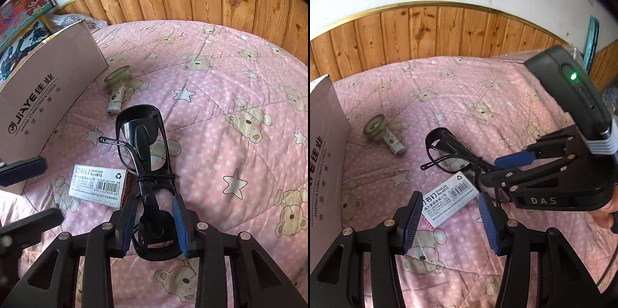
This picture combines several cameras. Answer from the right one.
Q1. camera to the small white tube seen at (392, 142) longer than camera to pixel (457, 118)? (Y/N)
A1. N

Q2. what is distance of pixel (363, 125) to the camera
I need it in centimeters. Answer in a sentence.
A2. Measured from the camera, pixel (363, 125) is 22.4 centimeters away.

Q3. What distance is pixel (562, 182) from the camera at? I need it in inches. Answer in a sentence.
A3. Along the camera's viewing axis, pixel (562, 182) is 3.1 inches out.

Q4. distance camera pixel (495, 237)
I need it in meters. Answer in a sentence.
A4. The distance from the camera to pixel (495, 237) is 0.071 meters.

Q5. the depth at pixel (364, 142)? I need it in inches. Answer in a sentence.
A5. The z-distance from the camera to pixel (364, 142) is 8.0 inches.

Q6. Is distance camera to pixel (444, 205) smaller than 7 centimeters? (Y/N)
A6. N

